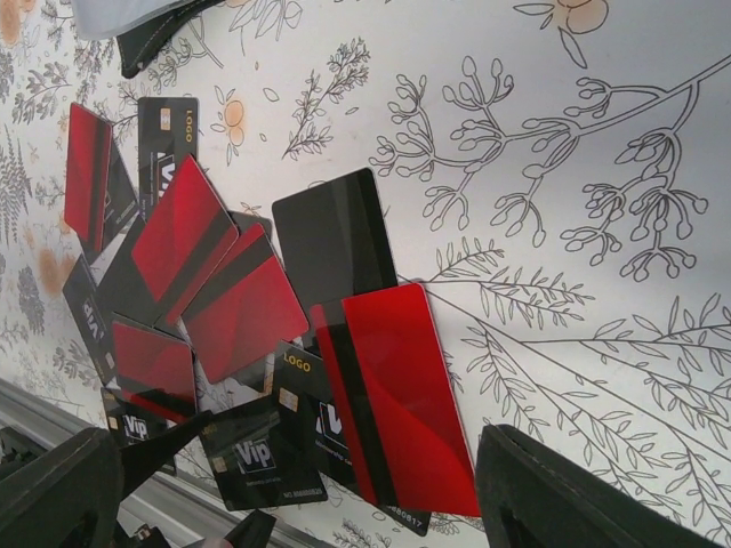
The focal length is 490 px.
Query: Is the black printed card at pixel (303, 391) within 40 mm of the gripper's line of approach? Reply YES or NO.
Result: NO
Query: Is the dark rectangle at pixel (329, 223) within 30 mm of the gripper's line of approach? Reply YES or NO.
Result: YES
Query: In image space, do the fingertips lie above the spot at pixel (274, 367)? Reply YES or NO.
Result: NO
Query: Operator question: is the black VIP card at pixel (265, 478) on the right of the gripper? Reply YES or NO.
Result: NO
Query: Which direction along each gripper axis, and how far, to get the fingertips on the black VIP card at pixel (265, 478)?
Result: left 19 mm; down 128 mm; forward 110 mm
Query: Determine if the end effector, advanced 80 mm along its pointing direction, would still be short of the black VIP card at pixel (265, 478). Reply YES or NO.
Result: YES
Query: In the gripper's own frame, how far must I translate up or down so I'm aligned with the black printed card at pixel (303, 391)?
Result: down 69 mm
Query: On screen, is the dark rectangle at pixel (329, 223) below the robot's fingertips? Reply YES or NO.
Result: NO
